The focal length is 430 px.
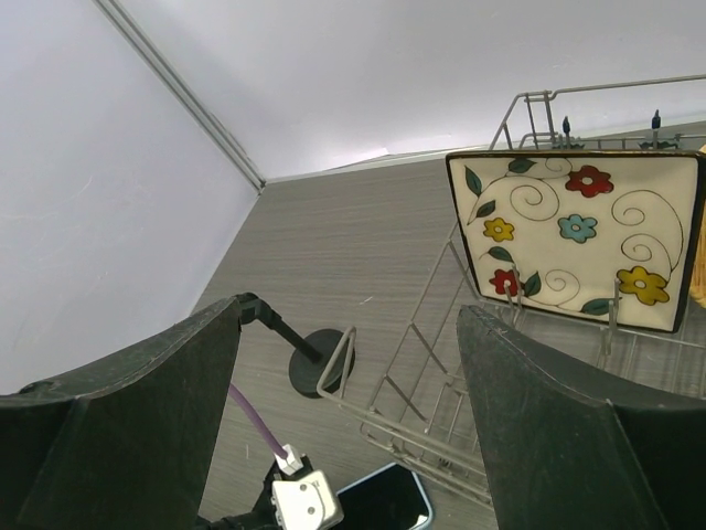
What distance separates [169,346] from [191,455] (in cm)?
3.0

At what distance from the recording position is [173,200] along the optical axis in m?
0.960

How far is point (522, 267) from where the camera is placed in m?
0.487

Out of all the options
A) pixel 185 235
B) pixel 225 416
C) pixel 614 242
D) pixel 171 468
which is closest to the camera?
pixel 171 468

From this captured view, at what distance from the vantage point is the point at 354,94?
33.20 inches

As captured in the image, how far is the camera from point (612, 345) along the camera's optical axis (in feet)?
1.607

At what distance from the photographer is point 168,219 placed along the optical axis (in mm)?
950

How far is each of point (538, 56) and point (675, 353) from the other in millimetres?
472

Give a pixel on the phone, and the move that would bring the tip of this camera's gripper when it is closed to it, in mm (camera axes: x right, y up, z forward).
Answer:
(380, 502), offset (33, -262, 356)

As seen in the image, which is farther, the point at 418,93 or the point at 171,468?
the point at 418,93

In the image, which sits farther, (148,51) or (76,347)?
(148,51)

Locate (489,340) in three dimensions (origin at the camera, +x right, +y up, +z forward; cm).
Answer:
(3.6, -2.1, 11.7)

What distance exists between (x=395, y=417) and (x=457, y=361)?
0.110 metres

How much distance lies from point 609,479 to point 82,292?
0.925m

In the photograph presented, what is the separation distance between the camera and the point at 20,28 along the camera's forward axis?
723mm

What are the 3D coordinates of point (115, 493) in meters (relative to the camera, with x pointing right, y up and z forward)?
(-0.042, -0.040, 0.075)

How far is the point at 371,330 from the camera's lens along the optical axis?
2.191ft

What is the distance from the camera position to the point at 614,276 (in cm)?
42.7
